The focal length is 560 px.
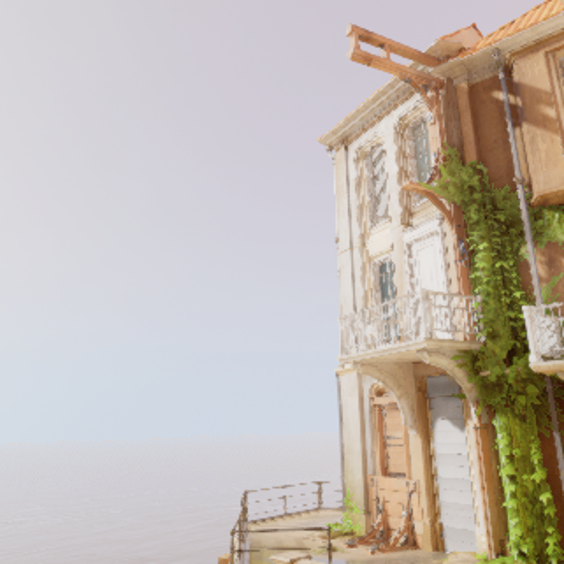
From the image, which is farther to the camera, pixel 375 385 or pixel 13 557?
pixel 13 557

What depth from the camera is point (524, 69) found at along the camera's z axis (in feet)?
43.8

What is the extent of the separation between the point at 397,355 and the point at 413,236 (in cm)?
380

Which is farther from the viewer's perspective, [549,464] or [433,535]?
[433,535]

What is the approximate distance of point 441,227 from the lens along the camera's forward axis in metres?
14.9

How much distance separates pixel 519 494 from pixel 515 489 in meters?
0.18

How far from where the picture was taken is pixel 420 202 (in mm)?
16201

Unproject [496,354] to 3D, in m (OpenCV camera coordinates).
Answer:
(4.93, 1.59, 12.77)

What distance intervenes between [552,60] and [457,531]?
11661mm

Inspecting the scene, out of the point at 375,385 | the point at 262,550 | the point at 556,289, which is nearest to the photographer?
the point at 556,289

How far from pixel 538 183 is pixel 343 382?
865 cm

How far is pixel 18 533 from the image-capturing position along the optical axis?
79.5m

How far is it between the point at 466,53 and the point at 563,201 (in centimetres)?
492

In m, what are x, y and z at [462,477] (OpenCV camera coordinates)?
(4.43, 4.65, 13.87)

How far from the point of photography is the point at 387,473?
54.6 feet

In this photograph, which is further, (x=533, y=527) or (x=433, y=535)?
(x=433, y=535)

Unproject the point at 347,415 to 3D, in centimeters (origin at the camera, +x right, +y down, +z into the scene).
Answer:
(207, 404, 1775)

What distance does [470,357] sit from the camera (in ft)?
42.7

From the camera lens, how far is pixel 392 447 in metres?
16.3

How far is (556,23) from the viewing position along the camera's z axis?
13086mm

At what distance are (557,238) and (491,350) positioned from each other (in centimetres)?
306

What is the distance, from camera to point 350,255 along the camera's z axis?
18608 millimetres

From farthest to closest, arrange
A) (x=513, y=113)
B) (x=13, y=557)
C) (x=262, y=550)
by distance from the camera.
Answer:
(x=13, y=557) → (x=262, y=550) → (x=513, y=113)
